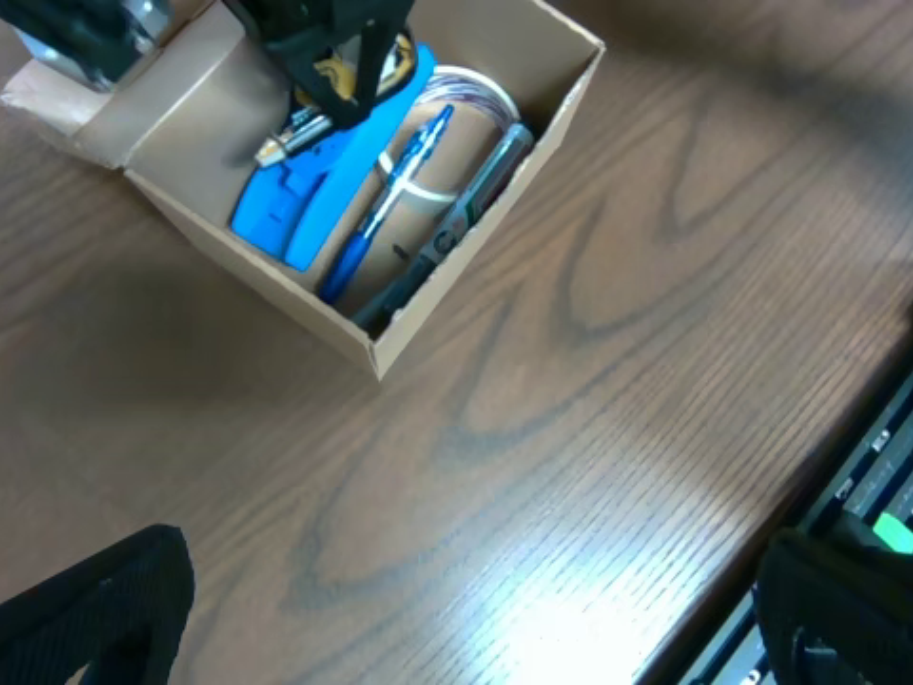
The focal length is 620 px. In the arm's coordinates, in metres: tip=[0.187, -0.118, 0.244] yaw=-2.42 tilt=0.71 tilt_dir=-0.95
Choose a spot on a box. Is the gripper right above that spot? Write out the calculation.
Box: pixel (174, 130)
Spot straight below the gripper: (425, 516)
Gap right in the image ≈ -0.119 m
Gap up in the image ≈ 0.169 m
Image right, in the arm's axes = (cos(yaw), sin(yaw)) = (cos(-2.42), sin(-2.42)) = (-0.751, -0.661)
Image up, in the arm's axes = (-sin(yaw), cos(yaw)) = (0.661, -0.751)
Move = gap right · image right + gap up · image up = -0.119 · (-0.751, -0.661) + 0.169 · (0.661, -0.751) = (0.201, -0.048) m
New position = tip + move = (0.187, -0.118) + (0.201, -0.048) = (0.388, -0.166) m
Distance to move = √(0.201² + (-0.048)²) = 0.207 m
Lined up (within 0.02 m)? 0.207 ≥ 0.02, so no
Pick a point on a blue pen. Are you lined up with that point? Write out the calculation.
Blue pen: pixel (428, 136)
Spot straight below the gripper: (425, 516)
Gap right in the image ≈ -0.003 m
Gap up in the image ≈ 0.222 m
Image right, in the arm's axes = (cos(yaw), sin(yaw)) = (cos(-2.42), sin(-2.42)) = (-0.751, -0.661)
Image up, in the arm's axes = (-sin(yaw), cos(yaw)) = (0.661, -0.751)
Move = gap right · image right + gap up · image up = -0.003 · (-0.751, -0.661) + 0.222 · (0.661, -0.751) = (0.149, -0.165) m
New position = tip + move = (0.187, -0.118) + (0.149, -0.165) = (0.336, -0.283) m
Distance to move = √(0.149² + (-0.165)²) = 0.222 m
Lined up (within 0.02 m)? 0.222 ≥ 0.02, so no
